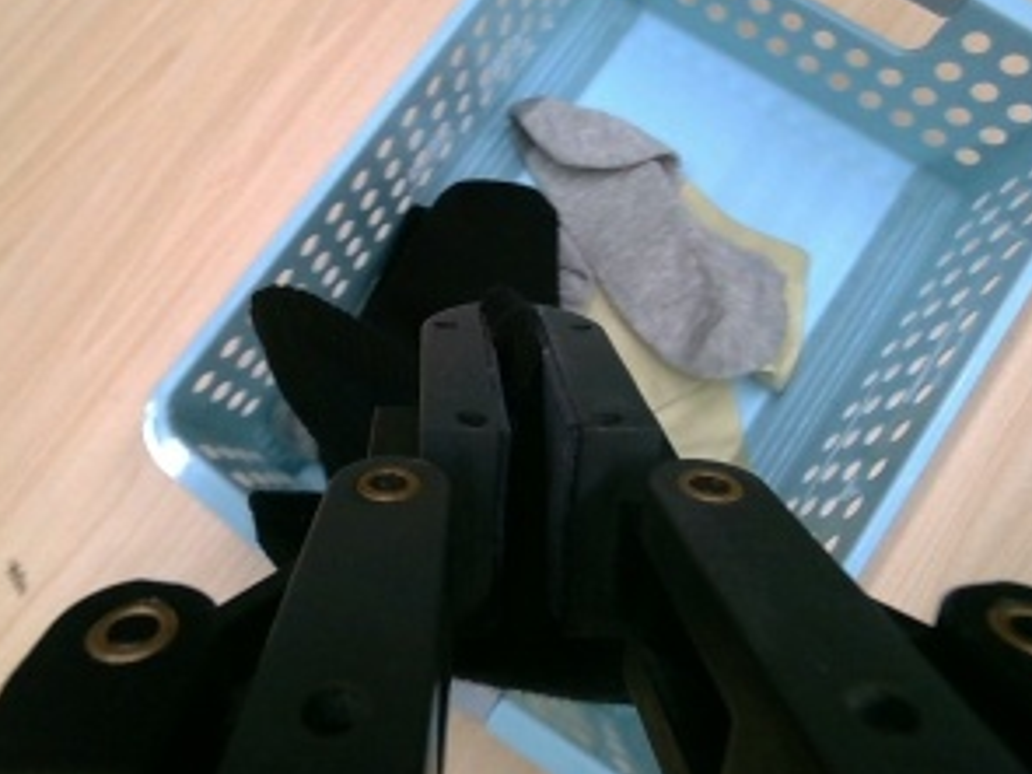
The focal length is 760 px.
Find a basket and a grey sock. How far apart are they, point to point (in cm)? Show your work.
Basket: at (914, 159), depth ≈ 32.9 cm
Grey sock: at (694, 292), depth ≈ 30.5 cm
Offset across the image ≈ 12.1 cm
Depth offset = 32.9 - 30.5 = 2.4 cm
Distance = √(offset across the image² + depth offset²) = √(12.1² + 2.4²) = 12.3 cm
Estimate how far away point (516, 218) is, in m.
0.296
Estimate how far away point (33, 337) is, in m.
0.343
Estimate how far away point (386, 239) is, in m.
0.326
